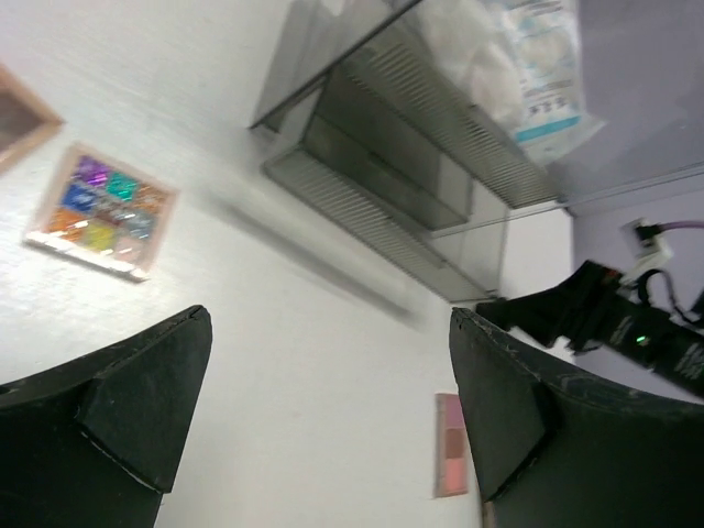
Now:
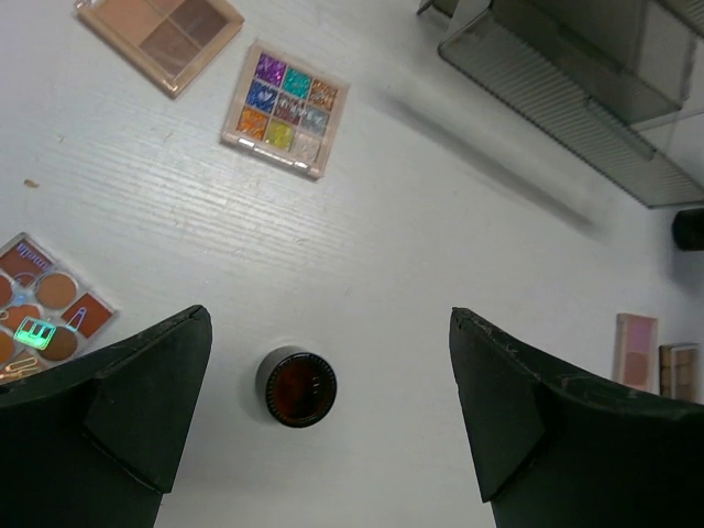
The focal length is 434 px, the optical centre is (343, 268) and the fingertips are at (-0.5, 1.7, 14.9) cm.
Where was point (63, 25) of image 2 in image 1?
out of view
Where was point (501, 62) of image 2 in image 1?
[317, 183]
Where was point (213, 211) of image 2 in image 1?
[13, 318]
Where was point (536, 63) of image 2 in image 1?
[345, 188]
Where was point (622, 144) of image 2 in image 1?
[417, 255]
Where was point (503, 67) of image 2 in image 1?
[319, 188]
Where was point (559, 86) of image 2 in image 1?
[365, 207]
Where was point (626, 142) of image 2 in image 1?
[420, 253]
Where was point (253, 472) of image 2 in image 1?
out of view
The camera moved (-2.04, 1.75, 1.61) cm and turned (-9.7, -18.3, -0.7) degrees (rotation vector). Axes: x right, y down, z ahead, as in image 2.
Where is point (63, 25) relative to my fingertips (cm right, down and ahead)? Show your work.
In image 1: out of view, so can't triangulate
Depth by eye ~ 24.1 cm
Right of the camera ~ -15.8 cm
Down from the camera ~ -13.7 cm
From the fingertips = (right, down, depth) - fingertips = (-15.8, -13.7, 24.1) - (-0.5, 1.7, 14.9) = (-15.3, -15.4, 9.2) cm
If I closed now, would that point be between the fingertips? no
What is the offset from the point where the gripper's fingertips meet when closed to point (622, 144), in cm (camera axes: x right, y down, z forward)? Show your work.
In image 1: (417, 255)
Lens distortion: too large to triangulate
Depth by eye ~ 28.3 cm
Right of the camera ~ 18.4 cm
Down from the camera ~ -8.2 cm
From the fingertips = (right, down, depth) - fingertips = (18.4, -8.2, 28.3) - (-0.5, 1.7, 14.9) = (18.9, -9.9, 13.4) cm
If I closed now, would that point be between the fingertips? no
